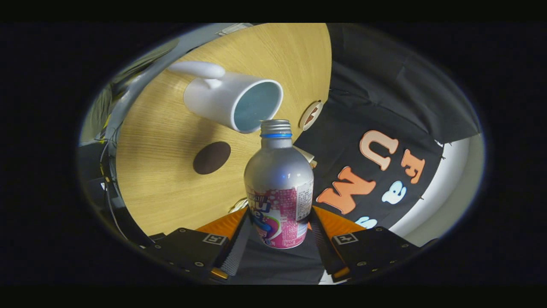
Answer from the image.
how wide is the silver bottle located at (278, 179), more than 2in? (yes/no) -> Yes.
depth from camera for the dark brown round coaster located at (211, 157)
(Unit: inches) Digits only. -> 10.3
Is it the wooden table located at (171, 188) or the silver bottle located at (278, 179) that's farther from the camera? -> wooden table
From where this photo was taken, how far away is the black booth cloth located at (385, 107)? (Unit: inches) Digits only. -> 27.9
